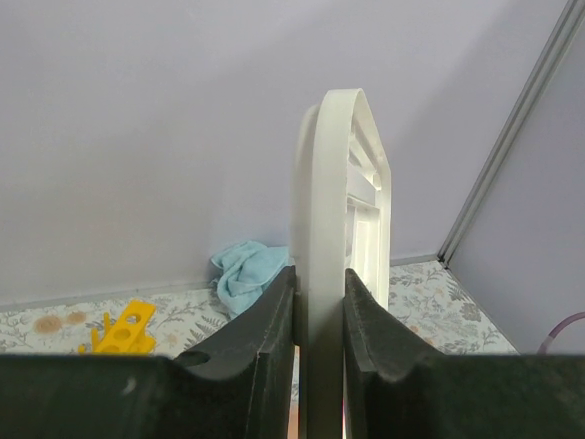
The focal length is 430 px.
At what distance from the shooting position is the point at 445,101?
82.5cm

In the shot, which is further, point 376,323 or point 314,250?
point 314,250

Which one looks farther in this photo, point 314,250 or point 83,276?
point 83,276

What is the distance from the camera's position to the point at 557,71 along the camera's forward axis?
84.3cm

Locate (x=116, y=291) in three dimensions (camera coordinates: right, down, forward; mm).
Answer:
(-319, 131, 808)

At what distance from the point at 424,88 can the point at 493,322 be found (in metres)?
0.571

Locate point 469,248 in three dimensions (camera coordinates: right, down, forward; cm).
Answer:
(45.8, 7.5, 107.7)

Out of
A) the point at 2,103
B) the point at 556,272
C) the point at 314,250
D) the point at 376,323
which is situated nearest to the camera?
the point at 376,323

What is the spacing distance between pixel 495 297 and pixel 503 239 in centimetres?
14.6

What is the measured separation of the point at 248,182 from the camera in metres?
0.775

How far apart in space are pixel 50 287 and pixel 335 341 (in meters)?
0.771

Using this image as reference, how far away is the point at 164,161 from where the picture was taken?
2.269 ft

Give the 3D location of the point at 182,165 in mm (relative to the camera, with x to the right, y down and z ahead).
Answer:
(-175, -87, 708)

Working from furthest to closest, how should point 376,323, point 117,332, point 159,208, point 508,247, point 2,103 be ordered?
point 508,247
point 159,208
point 117,332
point 2,103
point 376,323

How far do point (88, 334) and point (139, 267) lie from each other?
0.454 ft

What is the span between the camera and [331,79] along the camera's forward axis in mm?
707

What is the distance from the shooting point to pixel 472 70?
0.801 m

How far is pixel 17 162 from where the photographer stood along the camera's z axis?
613mm

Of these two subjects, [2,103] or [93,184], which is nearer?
[2,103]

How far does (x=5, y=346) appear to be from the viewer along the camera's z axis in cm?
67.9

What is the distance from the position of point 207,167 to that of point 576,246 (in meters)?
0.735

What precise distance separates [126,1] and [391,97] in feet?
1.479

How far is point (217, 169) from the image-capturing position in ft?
2.412
